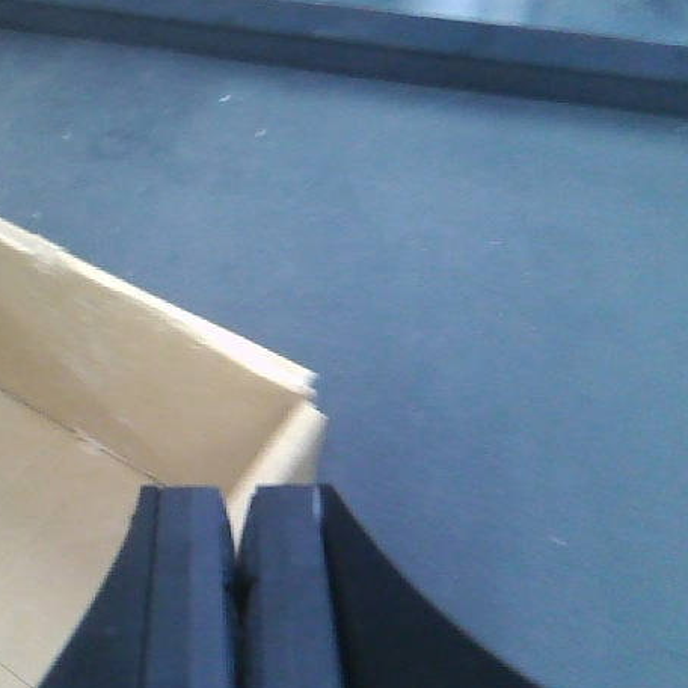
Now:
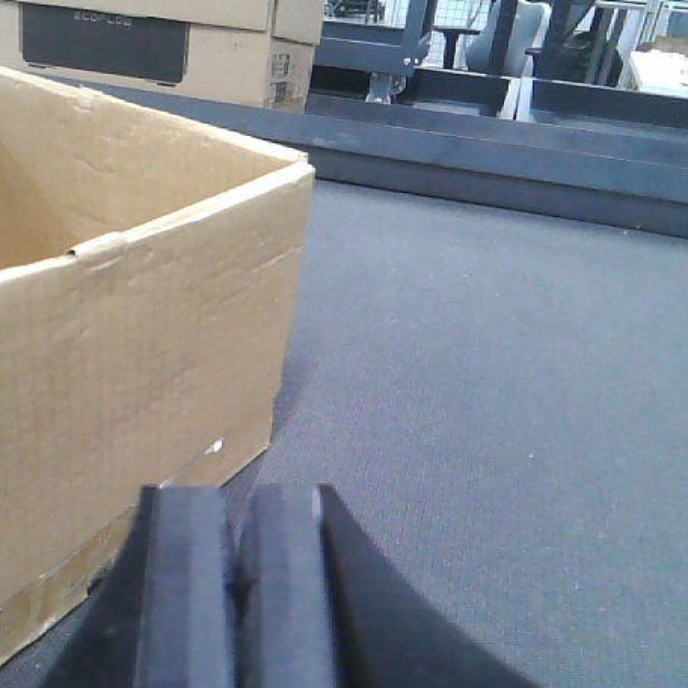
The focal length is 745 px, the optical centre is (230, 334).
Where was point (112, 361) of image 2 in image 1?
out of view
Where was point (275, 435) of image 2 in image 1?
hidden
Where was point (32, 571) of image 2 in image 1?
out of view
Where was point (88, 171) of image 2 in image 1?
[63, 320]
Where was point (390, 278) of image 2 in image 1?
[412, 257]
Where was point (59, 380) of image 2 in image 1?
out of view
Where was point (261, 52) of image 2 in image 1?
out of view
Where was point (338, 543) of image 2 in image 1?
on the gripper
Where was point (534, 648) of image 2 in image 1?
out of view
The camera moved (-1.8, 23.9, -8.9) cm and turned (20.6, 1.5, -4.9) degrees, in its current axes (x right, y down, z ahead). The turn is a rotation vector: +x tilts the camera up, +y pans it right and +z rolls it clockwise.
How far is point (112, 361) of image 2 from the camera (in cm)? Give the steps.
In image 1: out of view, so can't triangulate
Depth by eye ≈ 30.0 cm
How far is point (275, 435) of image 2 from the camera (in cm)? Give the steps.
In image 1: hidden, so can't triangulate
Depth by eye ≈ 50.1 cm
